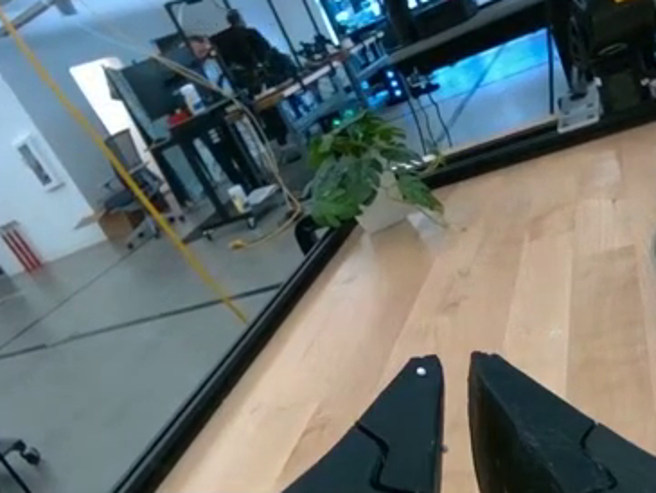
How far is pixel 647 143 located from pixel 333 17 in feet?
14.061

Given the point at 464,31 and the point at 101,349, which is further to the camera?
the point at 101,349

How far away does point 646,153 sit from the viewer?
58.5cm

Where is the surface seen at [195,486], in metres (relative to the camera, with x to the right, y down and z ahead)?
(-0.097, 0.179, 0.439)

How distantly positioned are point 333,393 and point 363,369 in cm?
3.2

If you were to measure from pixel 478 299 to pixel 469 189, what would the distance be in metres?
0.287

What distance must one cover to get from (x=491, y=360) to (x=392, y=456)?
40 millimetres

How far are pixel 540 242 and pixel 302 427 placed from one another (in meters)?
0.271

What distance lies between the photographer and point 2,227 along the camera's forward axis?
222.23 inches

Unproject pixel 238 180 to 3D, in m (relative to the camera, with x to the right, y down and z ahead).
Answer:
(-0.674, -0.502, 4.630)

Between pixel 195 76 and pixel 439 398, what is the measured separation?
459.0 centimetres

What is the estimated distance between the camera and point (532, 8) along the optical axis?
3.804ft

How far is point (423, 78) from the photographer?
1.386 m

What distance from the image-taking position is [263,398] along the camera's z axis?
50.9 cm

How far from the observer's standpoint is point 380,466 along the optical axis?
0.205 feet

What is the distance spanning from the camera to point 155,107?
179.84 inches

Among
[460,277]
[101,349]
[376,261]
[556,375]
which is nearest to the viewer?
[556,375]

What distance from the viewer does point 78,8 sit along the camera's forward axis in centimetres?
496.3

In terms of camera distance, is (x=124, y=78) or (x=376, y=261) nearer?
(x=376, y=261)

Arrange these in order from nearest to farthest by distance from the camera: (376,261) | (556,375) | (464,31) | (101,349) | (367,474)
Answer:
(367,474) → (556,375) → (376,261) → (464,31) → (101,349)

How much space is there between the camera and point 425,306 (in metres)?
0.518

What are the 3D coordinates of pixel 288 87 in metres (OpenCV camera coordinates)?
(-0.276, -1.178, 4.426)

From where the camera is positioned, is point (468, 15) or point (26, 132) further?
point (26, 132)
